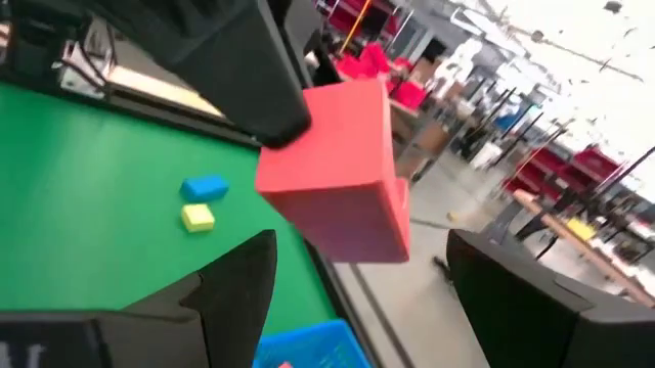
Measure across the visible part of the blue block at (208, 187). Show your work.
True span ≈ 6.2 cm
Endpoints: (181, 191), (227, 186)
Span in pixels = √((227 − 181)² + (191 − 186)²) = 46 px
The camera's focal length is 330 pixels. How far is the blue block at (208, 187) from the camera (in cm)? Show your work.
Depth = focal length × true span ÷ span in pixels = 330 × 6.2 ÷ 46 = 44.5 cm
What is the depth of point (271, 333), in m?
0.347
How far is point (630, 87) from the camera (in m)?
3.627
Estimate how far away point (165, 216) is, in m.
0.394
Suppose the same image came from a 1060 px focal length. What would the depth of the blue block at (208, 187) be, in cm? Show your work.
Depth = focal length × true span ÷ span in pixels = 1060 × 6.2 ÷ 46 = 142.9 cm
